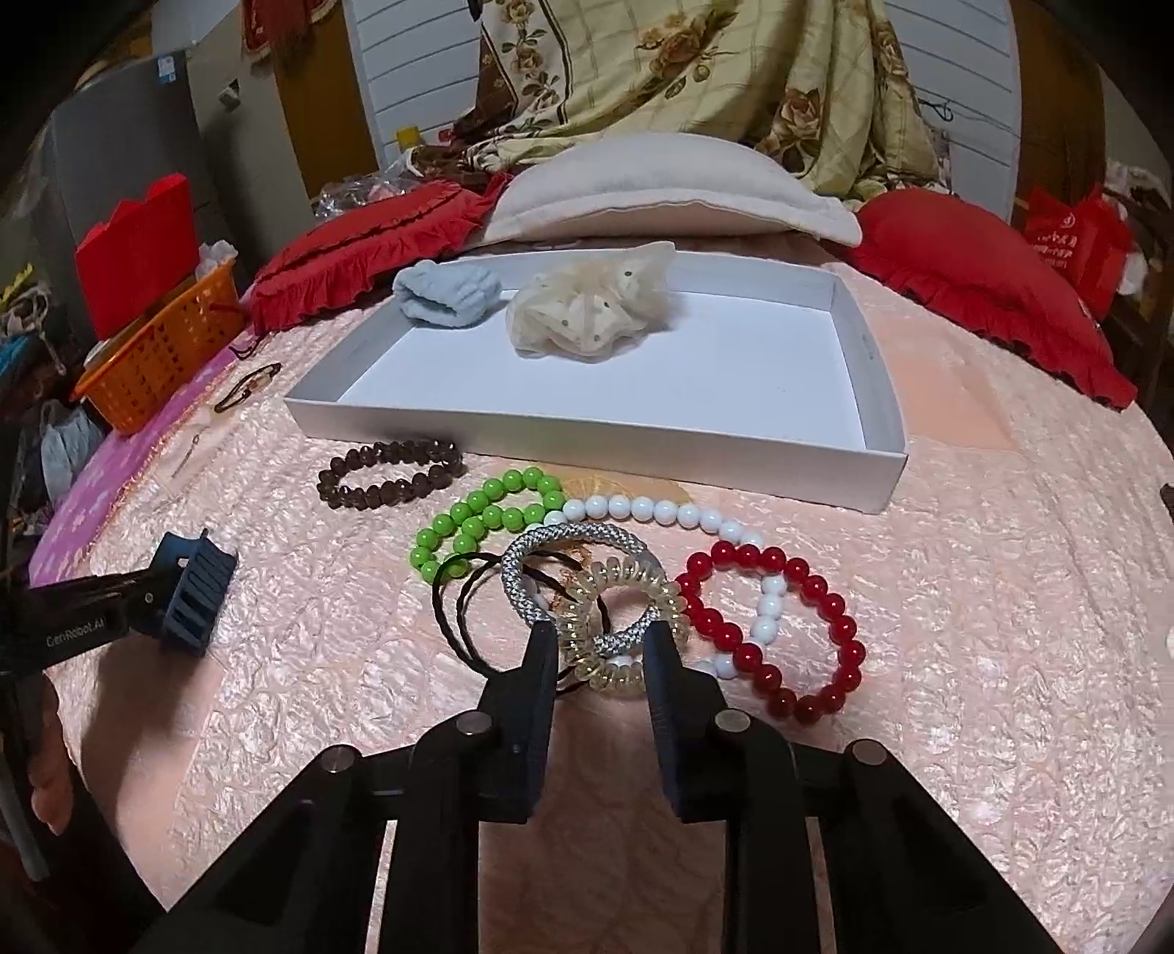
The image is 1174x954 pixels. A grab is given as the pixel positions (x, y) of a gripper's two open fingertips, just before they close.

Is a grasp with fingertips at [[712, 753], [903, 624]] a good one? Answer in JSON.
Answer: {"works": false, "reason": "slips"}

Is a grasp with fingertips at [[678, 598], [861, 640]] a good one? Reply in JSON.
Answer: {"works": false, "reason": "slips"}

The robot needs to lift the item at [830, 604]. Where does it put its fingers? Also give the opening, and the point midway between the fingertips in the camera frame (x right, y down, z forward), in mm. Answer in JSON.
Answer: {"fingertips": [[702, 686], [828, 564]], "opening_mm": 67, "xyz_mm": [61, 33, 141]}

